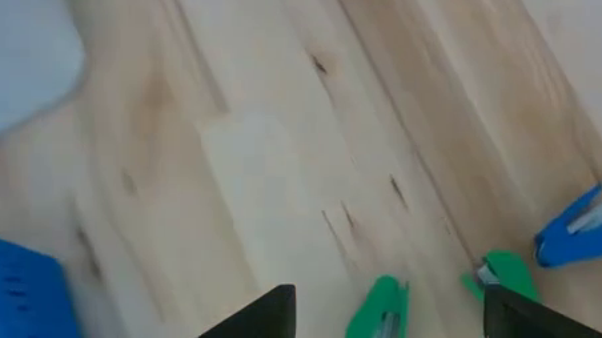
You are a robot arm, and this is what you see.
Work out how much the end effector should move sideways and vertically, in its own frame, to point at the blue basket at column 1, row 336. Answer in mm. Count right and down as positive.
[-150, 43]
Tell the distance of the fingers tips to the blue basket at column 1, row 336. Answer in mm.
163
